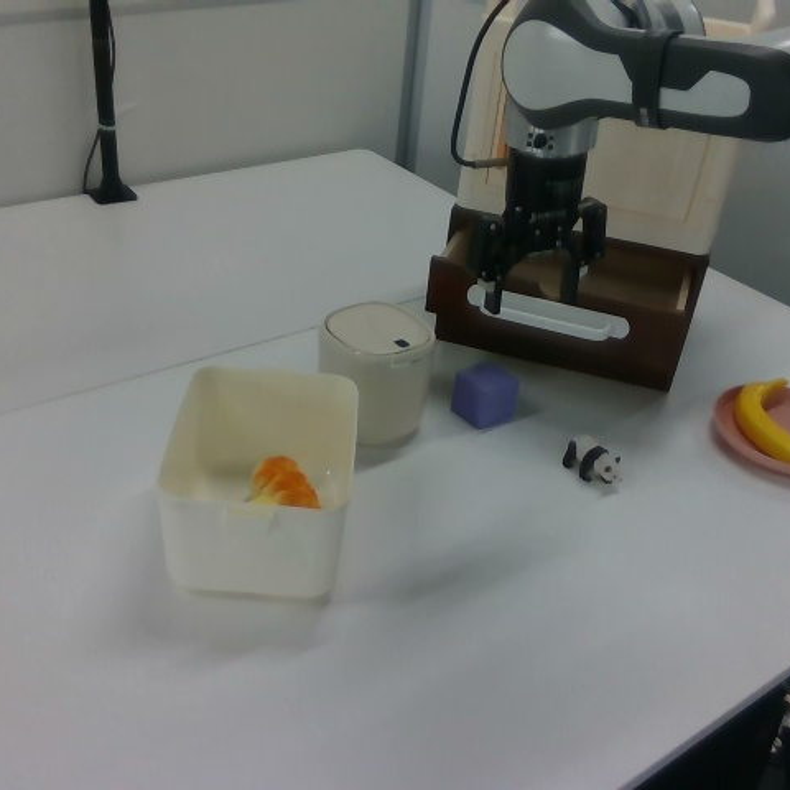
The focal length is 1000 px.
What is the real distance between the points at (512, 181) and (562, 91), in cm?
19.7
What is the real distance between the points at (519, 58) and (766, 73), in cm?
19.4
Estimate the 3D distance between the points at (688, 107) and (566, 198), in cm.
25.3
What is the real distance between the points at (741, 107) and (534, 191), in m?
0.288
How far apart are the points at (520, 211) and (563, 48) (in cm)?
23.4
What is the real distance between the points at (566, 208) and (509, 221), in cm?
5.6
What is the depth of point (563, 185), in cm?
93.6
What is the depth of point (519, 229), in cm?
97.2
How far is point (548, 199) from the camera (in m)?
0.941
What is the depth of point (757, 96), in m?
0.660
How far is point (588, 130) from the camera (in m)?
0.911
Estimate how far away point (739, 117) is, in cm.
67.3
